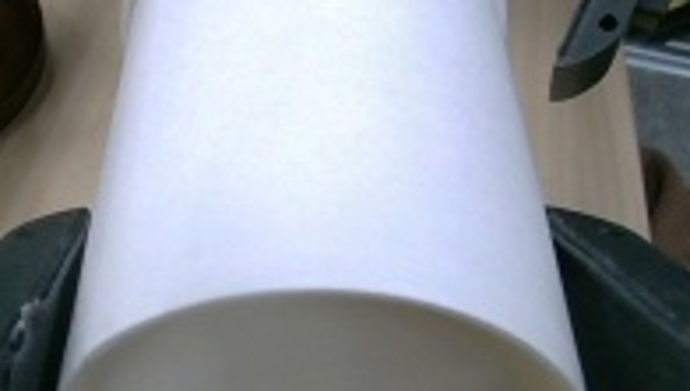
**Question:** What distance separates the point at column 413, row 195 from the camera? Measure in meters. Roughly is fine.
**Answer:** 0.07

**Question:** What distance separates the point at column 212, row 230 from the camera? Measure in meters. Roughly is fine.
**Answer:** 0.07

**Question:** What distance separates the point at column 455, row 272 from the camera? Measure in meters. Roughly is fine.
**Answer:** 0.07

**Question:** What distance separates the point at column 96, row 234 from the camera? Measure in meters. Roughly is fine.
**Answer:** 0.08

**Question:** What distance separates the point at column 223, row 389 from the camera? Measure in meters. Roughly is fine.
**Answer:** 0.07

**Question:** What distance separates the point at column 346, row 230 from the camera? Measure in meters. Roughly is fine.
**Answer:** 0.07

